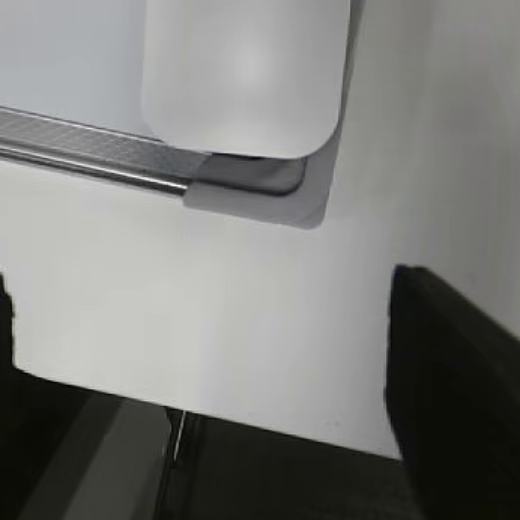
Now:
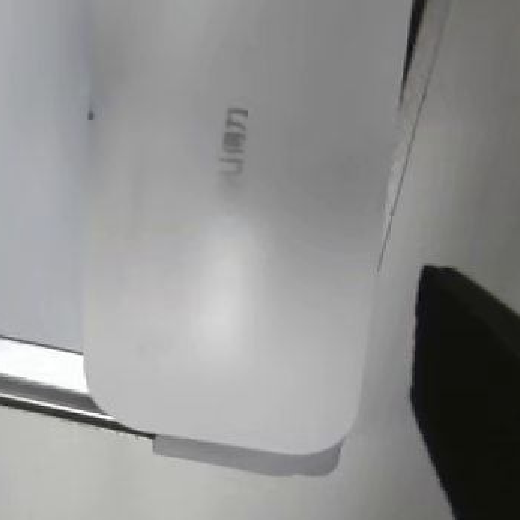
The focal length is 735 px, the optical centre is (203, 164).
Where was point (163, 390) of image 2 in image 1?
[199, 101]
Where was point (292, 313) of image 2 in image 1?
[291, 34]
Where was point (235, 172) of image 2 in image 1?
out of view
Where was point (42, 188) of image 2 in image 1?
[108, 2]
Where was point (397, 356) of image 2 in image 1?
[366, 142]
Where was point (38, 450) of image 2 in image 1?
[86, 231]
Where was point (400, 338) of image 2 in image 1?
[368, 127]
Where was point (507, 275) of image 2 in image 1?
[444, 74]
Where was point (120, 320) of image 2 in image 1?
[171, 46]
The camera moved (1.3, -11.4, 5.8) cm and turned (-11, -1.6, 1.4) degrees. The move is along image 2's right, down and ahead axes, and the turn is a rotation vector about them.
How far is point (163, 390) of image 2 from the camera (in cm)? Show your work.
Match in image 1: (199, 101)
Lens distortion: small
With the camera's turn undone = (199, 101) rotated by (11, 1.6, -1.4) degrees = (216, -46)
Parallax in y = -46 - 390 = -436 px
Pixels from centre = -46 - 164 = -210 px
Depth = (focal length · move down - pixels from centre · move ahead) / parallax = (735 · (-11.4) - (-210) · 5.8) / (-436) = (-8379 - (-1218)) / (-436) = -7161 / (-436) = 16.4 cm
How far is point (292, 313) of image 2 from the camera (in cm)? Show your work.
Match in image 1: (291, 34)
Lens distortion: small
With the camera's turn undone = (291, 34) rotated by (11, 1.6, -1.4) degrees = (312, -122)
Parallax in y = -122 - 313 = -435 px
Pixels from centre = -122 - 164 = -286 px
Depth = (focal length · move down - pixels from centre · move ahead) / parallax = (735 · (-11.4) - (-286) · 5.8) / (-435) = (-8379 - (-1658.8)) / (-435) = -6720.2 / (-435) = 15.4 cm
